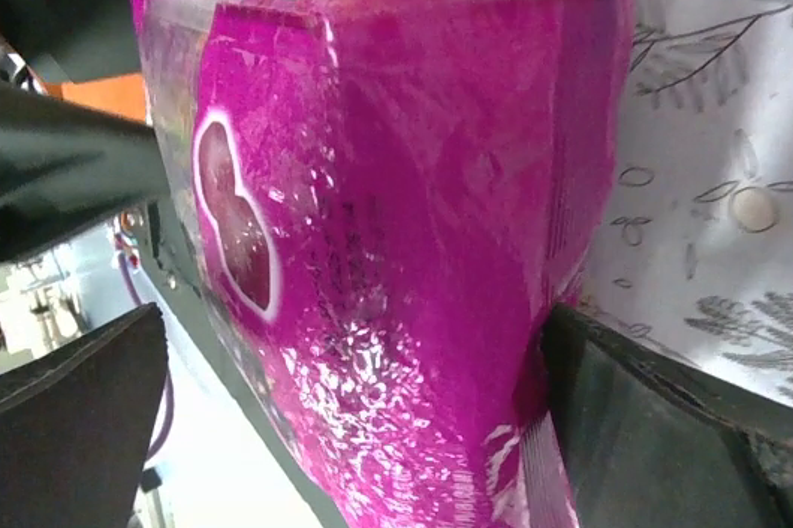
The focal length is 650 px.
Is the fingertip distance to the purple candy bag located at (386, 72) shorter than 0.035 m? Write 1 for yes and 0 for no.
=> 0
